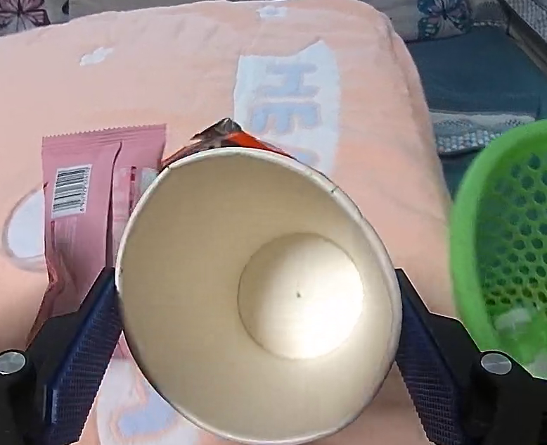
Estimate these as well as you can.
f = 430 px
Let me know the depth of the spot at <452, 158>. [millimeters]
712
In this picture, how far from the camera is the spot at <515, 213>? [millimeters]
318
How far back from the lens is the spot at <515, 76>? [millimeters]
902
Do you think the spot at <507, 148> or the spot at <519, 0> is closer to the camera?
spot at <507, 148>
Please compare the spot at <297, 319> and the spot at <344, 132> and say which is nearer to the camera.
spot at <297, 319>
I'd like to know the distance between the spot at <519, 0> and the spot at <507, 148>. [millimeters]
1005
